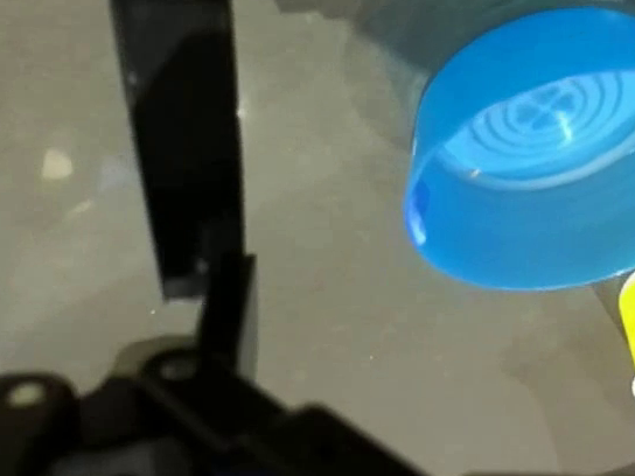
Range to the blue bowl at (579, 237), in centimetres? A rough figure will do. approx. 35 cm
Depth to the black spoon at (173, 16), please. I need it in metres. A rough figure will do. approx. 0.13 m
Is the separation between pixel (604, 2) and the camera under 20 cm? no
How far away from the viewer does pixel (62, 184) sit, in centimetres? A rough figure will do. approx. 35 cm
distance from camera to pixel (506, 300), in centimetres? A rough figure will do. approx. 44 cm
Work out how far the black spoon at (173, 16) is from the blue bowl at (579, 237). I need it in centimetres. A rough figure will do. approx. 26 cm
